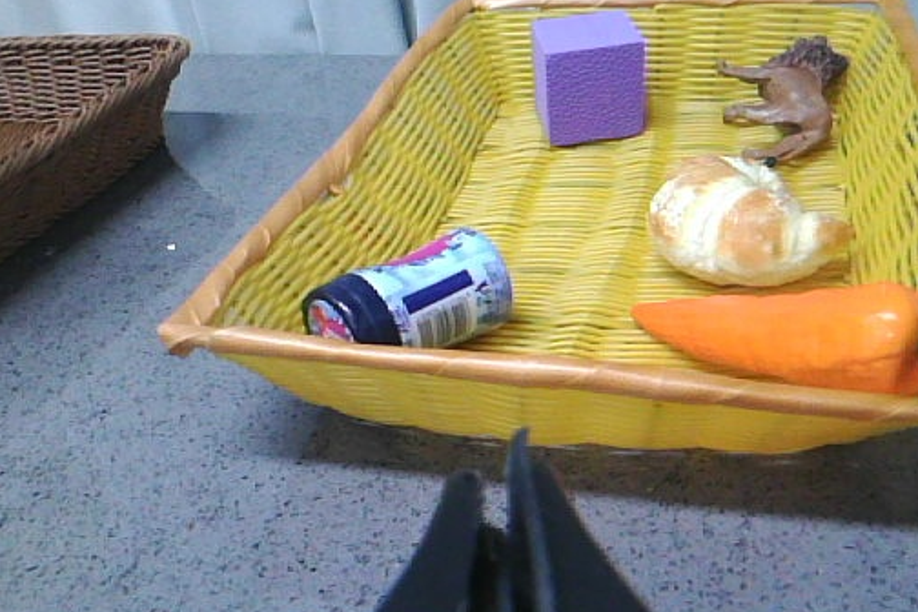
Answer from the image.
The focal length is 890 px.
> In the camera view, does sliding the carrot away from the purple foam cube at pixel (591,53) mean moving it left or right?
right
> To swap the places of the purple foam cube at pixel (591,53) and the carrot, which way in the image must the carrot move, right or left?
left
